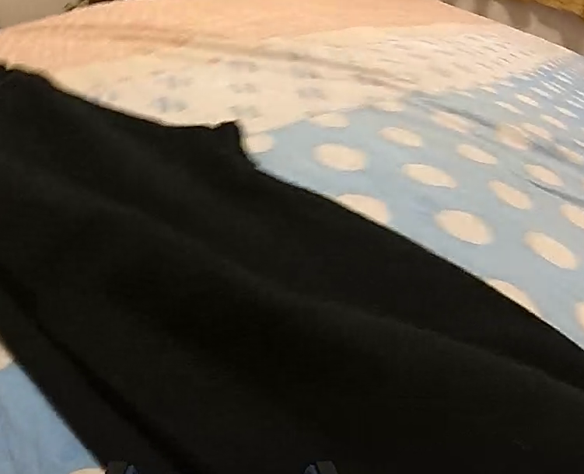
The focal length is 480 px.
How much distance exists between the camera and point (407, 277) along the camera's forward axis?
19.4cm

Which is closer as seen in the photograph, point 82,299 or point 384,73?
point 82,299

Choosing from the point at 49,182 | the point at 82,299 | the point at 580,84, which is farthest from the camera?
the point at 580,84

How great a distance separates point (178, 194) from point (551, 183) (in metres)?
0.27

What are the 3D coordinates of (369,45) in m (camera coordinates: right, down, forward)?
(0.104, -0.249, 0.575)

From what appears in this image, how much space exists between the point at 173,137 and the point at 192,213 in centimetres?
7.5

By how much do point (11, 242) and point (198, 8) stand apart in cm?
59.3

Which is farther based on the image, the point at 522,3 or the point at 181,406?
the point at 522,3

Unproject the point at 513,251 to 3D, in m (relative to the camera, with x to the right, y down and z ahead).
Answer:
(0.121, 0.002, 0.243)

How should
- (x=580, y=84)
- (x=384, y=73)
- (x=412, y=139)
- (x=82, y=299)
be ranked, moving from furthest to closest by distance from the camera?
(x=580, y=84) → (x=384, y=73) → (x=412, y=139) → (x=82, y=299)

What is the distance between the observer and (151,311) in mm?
171

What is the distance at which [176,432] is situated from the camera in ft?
0.46

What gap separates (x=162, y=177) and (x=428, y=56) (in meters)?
0.48

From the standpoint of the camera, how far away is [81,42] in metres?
0.48

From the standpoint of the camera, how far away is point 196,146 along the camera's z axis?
0.26 m

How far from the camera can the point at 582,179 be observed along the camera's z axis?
35.1 centimetres

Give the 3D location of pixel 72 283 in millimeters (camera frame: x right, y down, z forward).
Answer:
(-90, 17, 181)

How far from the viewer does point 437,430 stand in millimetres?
138

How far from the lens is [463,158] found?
329 millimetres

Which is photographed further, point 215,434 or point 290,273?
point 290,273

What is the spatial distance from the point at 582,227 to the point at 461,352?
0.648 feet

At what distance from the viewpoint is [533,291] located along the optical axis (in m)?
0.22

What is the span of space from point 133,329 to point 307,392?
6.9 centimetres
